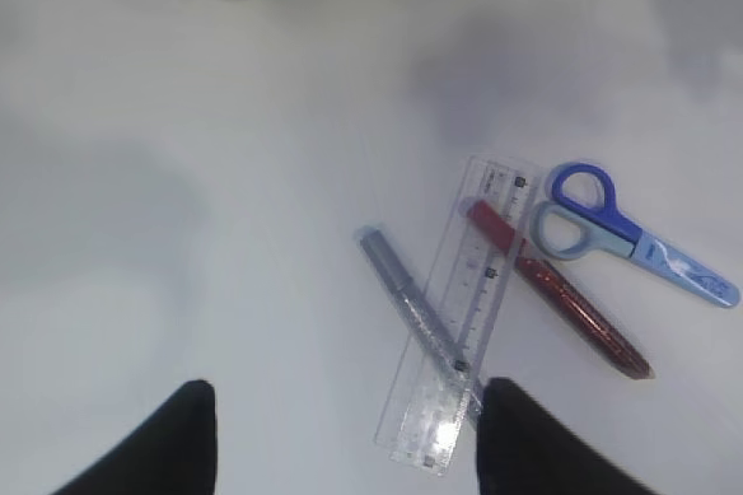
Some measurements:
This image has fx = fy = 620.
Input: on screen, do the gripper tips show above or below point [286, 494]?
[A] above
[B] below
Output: [A] above
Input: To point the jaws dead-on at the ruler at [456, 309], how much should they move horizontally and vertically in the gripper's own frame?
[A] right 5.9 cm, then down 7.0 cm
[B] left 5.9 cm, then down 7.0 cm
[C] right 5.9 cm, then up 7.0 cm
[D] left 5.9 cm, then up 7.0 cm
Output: [A] right 5.9 cm, then down 7.0 cm
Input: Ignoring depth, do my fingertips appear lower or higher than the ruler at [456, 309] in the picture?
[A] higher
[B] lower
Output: [B] lower
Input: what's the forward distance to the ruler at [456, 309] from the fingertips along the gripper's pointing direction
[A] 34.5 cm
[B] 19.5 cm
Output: [B] 19.5 cm
